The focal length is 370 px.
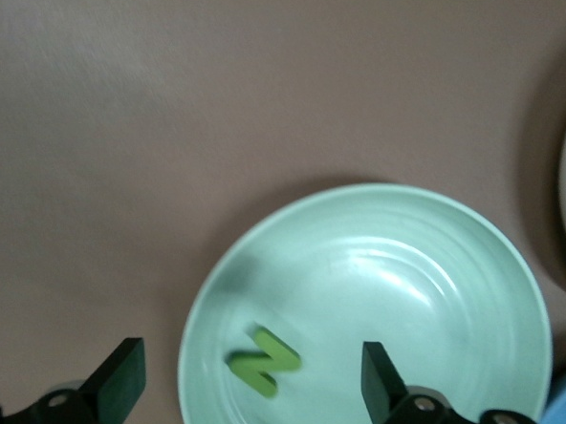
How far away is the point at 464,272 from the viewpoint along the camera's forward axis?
0.683 feet

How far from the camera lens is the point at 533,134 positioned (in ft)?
0.707

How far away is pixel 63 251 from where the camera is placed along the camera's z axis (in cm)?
19.5

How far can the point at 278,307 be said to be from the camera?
0.668ft

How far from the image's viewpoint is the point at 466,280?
0.209 metres

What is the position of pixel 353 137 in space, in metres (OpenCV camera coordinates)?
(0.039, -0.041, 0.205)

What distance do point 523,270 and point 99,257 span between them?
0.225 m

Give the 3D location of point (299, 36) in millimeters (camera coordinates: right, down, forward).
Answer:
(9, -93, 197)

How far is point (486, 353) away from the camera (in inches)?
8.44

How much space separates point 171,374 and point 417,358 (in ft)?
0.466

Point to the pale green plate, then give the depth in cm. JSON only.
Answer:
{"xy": [427, 272], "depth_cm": 21.0}

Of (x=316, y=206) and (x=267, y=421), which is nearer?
(x=316, y=206)

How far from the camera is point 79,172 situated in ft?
0.629

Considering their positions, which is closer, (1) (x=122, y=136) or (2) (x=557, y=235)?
(1) (x=122, y=136)

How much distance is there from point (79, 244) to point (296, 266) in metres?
0.117

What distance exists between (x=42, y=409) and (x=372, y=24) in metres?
0.218

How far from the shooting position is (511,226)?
0.720 feet

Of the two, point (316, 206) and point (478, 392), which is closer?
point (316, 206)
